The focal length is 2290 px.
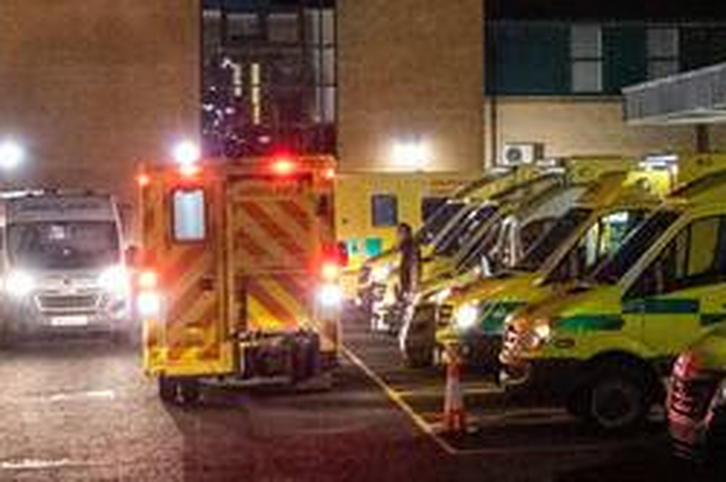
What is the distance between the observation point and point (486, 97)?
57401 mm

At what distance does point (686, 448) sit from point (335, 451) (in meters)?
4.28

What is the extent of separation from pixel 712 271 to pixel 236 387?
8.75m

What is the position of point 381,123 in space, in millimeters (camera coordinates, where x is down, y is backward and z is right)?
(-2886, -56404, 466)

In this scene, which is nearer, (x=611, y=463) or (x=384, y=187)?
(x=611, y=463)

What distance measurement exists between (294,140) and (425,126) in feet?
10.6

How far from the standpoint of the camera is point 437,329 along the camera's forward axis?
1074 inches

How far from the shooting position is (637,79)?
195 feet

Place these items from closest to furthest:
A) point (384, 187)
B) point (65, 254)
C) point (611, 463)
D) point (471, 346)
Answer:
point (611, 463) < point (471, 346) < point (65, 254) < point (384, 187)

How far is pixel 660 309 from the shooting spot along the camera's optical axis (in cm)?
2000

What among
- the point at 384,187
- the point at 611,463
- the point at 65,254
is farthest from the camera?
the point at 384,187

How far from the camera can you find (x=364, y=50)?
185 ft

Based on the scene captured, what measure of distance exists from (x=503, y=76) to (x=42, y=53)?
11.5 metres

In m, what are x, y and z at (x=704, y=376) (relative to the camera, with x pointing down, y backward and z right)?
(0.95, -15.94, 2.39)

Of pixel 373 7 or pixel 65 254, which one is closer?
pixel 65 254

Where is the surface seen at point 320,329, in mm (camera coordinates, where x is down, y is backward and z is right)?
(956, -24849, -451)

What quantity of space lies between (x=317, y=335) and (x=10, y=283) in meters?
11.2

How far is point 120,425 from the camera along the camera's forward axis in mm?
22328

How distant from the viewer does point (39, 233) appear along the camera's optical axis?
35.2m

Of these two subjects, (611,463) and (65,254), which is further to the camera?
(65,254)

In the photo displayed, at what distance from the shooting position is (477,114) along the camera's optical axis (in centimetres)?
5657

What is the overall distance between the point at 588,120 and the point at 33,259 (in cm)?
2563

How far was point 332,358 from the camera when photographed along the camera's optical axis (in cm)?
2481
